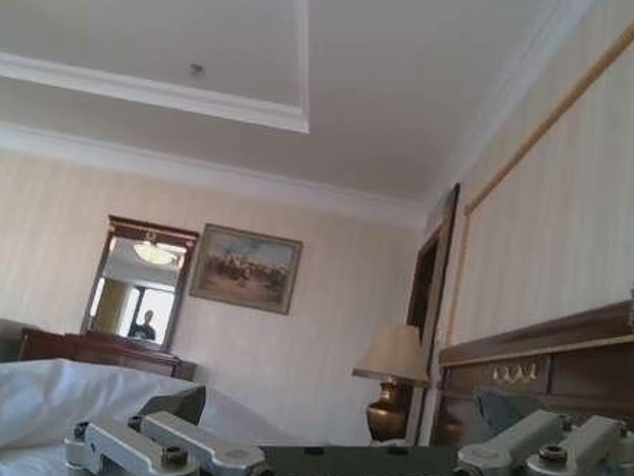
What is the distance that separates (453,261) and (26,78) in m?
3.024

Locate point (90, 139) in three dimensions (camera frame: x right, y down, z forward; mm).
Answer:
(-1857, -806, 4692)

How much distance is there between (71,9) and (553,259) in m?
2.814

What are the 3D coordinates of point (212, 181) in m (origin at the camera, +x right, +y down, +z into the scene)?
(-0.857, -0.459, 4.689)

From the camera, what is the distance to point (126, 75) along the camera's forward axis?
3.754 m

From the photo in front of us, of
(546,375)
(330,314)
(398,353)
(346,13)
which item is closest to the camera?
(546,375)

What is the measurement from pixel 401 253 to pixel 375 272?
0.261 metres

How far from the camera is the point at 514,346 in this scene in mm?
1723

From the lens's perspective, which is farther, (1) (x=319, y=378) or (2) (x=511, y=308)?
(1) (x=319, y=378)

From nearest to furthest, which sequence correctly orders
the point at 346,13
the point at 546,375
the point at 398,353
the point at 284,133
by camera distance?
1. the point at 546,375
2. the point at 346,13
3. the point at 398,353
4. the point at 284,133

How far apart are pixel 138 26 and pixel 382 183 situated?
2.041 metres

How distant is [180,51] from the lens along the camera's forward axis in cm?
334.6

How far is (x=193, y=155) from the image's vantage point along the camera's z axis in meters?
4.595

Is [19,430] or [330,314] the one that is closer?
[19,430]

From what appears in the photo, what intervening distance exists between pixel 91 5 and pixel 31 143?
211.5cm

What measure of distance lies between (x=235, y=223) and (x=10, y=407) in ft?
11.900

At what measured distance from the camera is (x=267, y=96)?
3666 mm

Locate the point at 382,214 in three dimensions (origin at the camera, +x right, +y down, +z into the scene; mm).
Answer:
(536, -184, 4627)

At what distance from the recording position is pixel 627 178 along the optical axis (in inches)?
53.91

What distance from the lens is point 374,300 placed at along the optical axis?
4.453 m

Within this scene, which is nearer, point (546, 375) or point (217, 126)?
point (546, 375)

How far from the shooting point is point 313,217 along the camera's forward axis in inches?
181.89

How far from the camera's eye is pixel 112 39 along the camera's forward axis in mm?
3369
